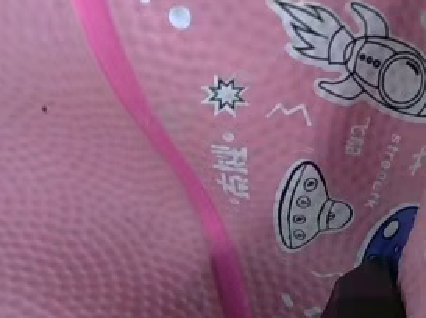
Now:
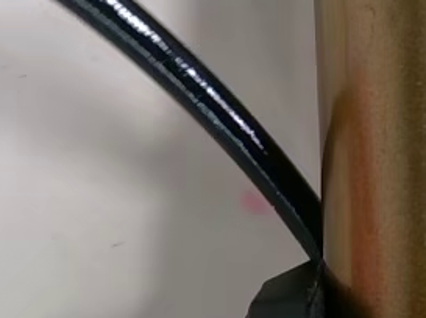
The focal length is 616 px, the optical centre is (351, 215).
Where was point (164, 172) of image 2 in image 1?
out of view
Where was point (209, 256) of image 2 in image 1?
out of view
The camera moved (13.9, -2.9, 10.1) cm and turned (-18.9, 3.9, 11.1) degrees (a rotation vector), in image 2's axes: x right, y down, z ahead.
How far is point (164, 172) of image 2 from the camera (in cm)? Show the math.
Match in image 1: out of view, so can't triangulate
Depth by eye ~ 11.7 cm
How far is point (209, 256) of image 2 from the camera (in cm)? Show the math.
Match in image 1: out of view, so can't triangulate
Depth by eye ~ 11.4 cm
